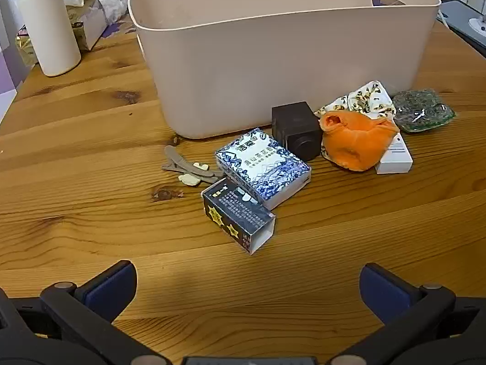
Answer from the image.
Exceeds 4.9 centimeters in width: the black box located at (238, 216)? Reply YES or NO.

NO.

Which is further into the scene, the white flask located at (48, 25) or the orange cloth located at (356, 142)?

The more distant is the white flask.

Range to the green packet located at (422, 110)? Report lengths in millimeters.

About 296 millimeters from the camera.

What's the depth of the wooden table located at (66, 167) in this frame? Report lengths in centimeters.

30.2 centimeters from the camera.

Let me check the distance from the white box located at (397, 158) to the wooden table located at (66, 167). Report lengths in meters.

Straight line: 0.307 meters.

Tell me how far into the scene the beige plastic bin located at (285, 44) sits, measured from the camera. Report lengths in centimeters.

Somewhere near 24.4 centimeters.

